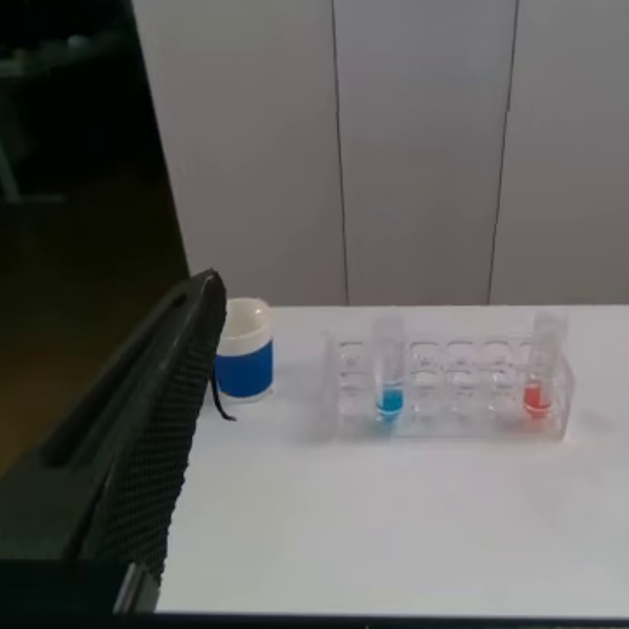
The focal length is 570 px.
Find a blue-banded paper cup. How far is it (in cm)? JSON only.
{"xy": [243, 360], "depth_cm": 56.6}
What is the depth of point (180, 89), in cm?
117.3
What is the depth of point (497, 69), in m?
1.26
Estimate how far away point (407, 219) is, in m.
1.46
